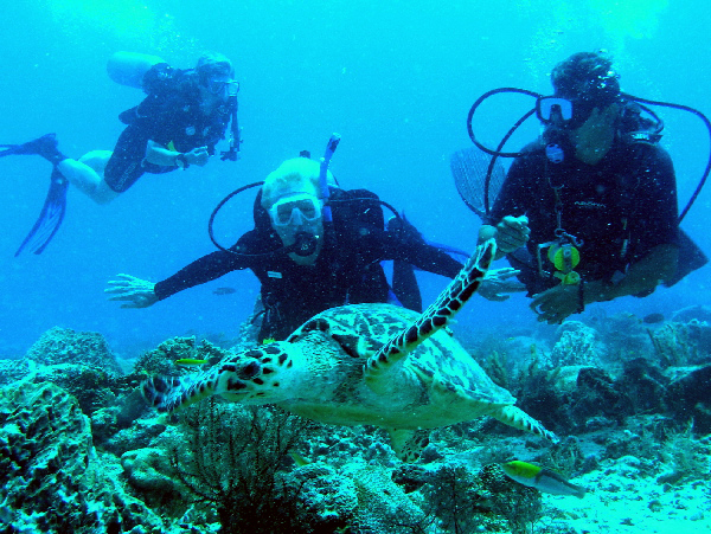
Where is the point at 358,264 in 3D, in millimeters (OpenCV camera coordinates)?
(39, -31, 5141)

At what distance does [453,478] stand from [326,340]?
1.21 meters

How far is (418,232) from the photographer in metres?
6.70

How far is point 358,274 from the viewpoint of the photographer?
513 centimetres

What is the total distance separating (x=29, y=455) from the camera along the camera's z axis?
5.09 ft

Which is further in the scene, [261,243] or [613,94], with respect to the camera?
[261,243]

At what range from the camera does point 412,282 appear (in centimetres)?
637

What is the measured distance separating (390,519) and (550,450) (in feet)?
8.92

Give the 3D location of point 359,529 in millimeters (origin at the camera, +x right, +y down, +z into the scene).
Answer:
(20, 1247, 1839)

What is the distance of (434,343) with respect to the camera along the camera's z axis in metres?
3.05

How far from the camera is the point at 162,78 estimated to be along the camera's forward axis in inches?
364

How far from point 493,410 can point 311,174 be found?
13.6 feet

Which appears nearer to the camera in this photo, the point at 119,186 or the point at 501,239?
the point at 501,239

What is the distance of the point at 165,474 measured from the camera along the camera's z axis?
2.59 metres

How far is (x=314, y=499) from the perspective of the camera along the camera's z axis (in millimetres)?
1937

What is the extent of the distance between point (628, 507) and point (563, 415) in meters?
1.95

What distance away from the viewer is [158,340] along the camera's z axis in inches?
992

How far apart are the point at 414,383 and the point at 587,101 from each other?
12.7 ft

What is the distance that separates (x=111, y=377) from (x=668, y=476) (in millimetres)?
5967

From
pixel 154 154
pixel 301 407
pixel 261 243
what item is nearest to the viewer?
pixel 301 407

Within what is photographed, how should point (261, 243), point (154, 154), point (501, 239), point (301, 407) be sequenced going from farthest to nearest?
point (154, 154) > point (261, 243) > point (501, 239) > point (301, 407)

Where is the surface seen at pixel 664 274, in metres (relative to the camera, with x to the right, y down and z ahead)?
(3.37, 0.08, 4.23)

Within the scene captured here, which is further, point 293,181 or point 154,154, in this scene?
point 154,154
